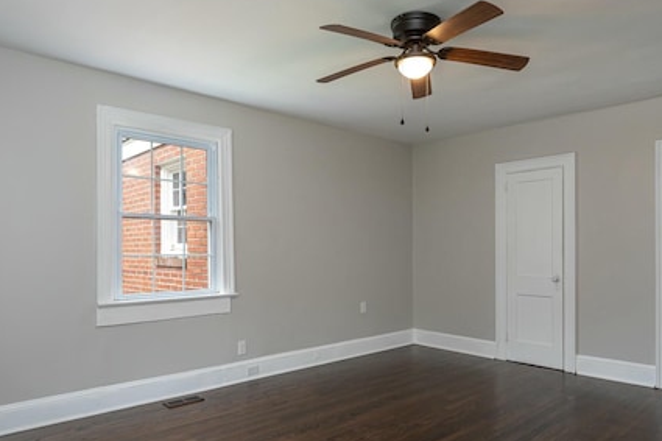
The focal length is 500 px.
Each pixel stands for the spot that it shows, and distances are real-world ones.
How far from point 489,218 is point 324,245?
191 centimetres

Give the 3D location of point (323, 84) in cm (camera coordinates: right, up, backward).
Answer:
(-6, 110, -417)

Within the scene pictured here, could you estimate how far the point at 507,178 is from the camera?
5453 millimetres

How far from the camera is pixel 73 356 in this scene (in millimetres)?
3713

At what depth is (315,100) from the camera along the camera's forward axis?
462 cm

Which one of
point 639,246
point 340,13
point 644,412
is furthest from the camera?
point 639,246

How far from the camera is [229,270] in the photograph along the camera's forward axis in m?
4.65

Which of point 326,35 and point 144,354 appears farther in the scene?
point 144,354

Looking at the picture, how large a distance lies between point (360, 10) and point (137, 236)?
2578 mm

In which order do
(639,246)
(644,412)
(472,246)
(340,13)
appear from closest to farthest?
1. (340,13)
2. (644,412)
3. (639,246)
4. (472,246)

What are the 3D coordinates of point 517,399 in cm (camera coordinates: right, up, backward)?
(154, -148, -392)

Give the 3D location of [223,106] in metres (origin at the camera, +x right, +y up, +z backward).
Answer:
(-0.97, 1.03, -4.70)

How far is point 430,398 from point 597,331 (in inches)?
75.1

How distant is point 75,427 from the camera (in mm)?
3474

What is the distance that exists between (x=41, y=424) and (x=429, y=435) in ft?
8.87

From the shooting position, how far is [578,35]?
10.3ft

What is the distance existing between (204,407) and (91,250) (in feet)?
4.89

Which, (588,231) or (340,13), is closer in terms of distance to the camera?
(340,13)

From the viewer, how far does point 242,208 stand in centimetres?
478

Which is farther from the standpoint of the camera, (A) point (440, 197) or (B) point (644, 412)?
(A) point (440, 197)

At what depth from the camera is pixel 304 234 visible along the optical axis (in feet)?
17.3

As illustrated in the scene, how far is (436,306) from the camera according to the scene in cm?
611

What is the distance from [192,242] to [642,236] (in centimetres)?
409
